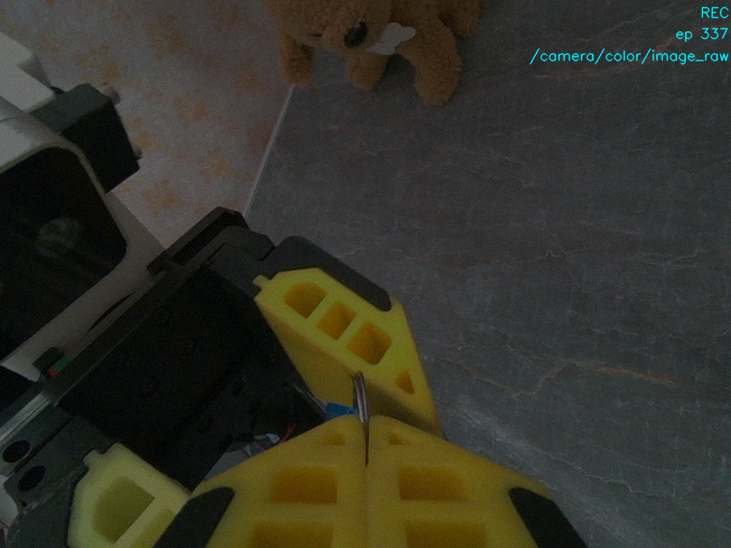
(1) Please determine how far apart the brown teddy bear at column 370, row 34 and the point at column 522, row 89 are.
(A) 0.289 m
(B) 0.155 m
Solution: B
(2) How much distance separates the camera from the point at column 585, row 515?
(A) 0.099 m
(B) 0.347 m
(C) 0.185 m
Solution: B
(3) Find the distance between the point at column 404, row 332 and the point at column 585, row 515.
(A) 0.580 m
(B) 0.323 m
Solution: B
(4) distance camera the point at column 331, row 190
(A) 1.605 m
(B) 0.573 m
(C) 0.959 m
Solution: B
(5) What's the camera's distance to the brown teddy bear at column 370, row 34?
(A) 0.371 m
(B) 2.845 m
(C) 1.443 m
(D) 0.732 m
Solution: A
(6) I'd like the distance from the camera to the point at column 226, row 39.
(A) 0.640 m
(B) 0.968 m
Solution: A
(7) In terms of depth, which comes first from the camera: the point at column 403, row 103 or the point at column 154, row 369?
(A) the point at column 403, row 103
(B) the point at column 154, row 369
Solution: B
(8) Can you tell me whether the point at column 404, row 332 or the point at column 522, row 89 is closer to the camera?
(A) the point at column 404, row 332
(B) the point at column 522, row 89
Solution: A
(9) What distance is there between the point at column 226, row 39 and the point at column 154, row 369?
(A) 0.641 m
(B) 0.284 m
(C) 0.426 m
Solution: A
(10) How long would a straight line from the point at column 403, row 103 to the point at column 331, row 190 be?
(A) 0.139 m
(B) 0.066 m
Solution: A
